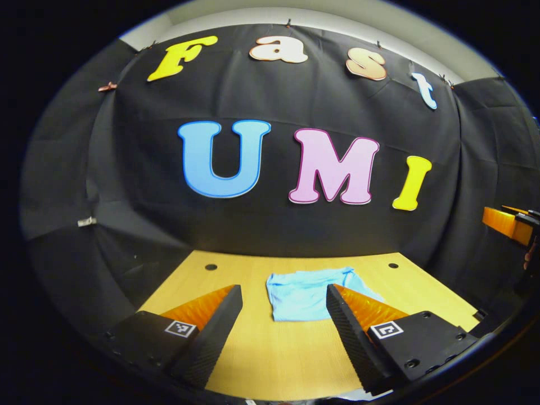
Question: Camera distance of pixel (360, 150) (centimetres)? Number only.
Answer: 63.8

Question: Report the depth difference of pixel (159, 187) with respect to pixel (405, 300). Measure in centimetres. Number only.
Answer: 21.2

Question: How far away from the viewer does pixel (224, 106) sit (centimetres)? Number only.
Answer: 55.5

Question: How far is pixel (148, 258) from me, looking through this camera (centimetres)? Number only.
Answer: 67.3

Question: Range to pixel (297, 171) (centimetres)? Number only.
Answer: 65.9

